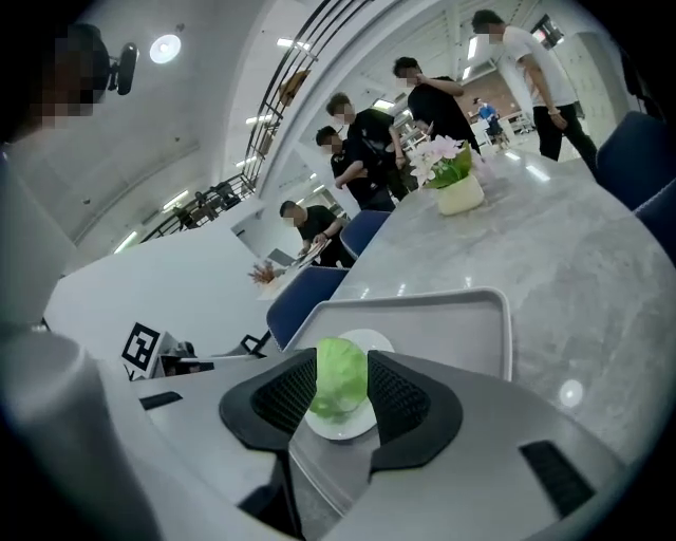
Report the depth value at the point at (274, 188). (in meters) Round it.

4.0 metres.

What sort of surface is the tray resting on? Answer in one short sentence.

It is resting on a glossy grey table with a marble-like look.

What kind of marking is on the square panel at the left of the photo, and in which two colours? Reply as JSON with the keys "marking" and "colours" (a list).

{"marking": "blocky square pattern like a fiducial marker", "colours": ["black", "white"]}

Is the point at (376, 153) further back in the scene than the vegetable at pixel (340, 375)?

Yes.

Estimate how far from the lens the point at (349, 132) is. (in meters) Round it.

1.3 metres.

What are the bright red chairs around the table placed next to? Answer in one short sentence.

The chairs beside the table are dark blue, not bright red.

